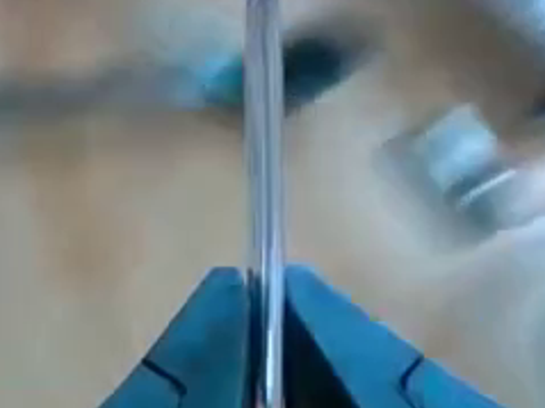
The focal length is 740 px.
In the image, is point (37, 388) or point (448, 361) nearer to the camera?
point (37, 388)

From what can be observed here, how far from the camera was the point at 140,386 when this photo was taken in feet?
0.227

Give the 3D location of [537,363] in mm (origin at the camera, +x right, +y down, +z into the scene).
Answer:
(140, 85, 414)

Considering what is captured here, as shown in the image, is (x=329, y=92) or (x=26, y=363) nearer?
(x=26, y=363)

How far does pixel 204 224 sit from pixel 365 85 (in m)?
0.181

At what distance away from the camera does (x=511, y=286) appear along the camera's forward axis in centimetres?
44.5

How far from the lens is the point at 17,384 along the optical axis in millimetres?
301

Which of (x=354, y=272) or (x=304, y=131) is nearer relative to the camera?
(x=354, y=272)

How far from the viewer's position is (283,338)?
0.094 meters

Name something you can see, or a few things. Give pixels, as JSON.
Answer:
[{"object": "thin metal utensil", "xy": [261, 117]}]

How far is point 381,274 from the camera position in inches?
16.35

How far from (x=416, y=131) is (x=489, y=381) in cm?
17.6

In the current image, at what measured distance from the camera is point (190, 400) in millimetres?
67

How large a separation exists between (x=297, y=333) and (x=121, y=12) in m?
0.410

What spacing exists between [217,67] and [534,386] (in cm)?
25.5

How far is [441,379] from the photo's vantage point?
0.074 meters

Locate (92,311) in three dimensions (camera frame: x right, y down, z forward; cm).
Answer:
(-8.2, 4.9, 33.4)

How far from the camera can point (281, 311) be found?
94 millimetres
